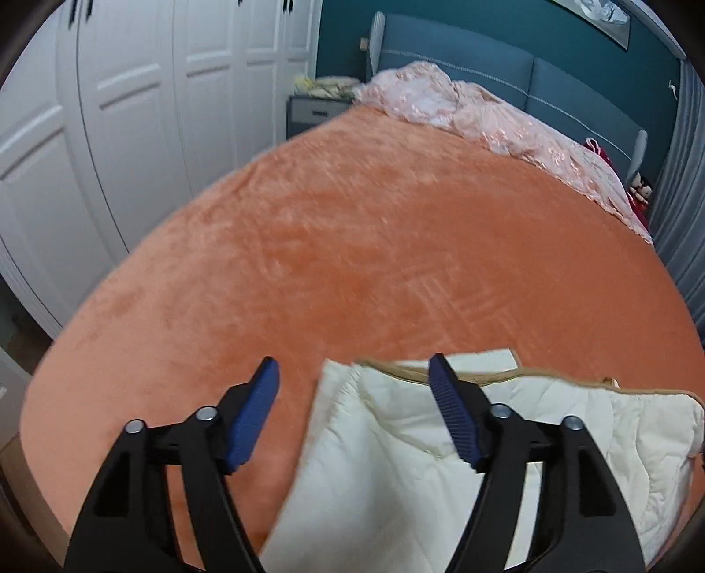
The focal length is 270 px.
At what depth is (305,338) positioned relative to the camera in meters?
0.26

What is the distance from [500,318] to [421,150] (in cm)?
58.4

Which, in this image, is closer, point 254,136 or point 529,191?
point 529,191

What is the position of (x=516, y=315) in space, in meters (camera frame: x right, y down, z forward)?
(0.220, 0.040, 0.315)

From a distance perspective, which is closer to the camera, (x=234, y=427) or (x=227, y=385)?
(x=234, y=427)

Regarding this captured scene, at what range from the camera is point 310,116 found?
1.39 meters

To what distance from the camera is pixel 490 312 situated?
1.030ft

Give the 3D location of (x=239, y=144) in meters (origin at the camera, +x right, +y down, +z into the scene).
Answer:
(-0.578, -0.719, 1.155)

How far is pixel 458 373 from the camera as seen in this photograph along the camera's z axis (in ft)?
0.74

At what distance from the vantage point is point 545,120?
100.2cm

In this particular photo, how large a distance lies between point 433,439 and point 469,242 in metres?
0.33

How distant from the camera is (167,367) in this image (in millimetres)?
203

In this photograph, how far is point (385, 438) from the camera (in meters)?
0.18

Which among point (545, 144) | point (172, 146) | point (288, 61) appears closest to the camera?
point (172, 146)

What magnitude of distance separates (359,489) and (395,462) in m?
0.03

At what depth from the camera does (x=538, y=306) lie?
33.1 cm

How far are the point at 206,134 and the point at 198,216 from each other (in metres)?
0.86
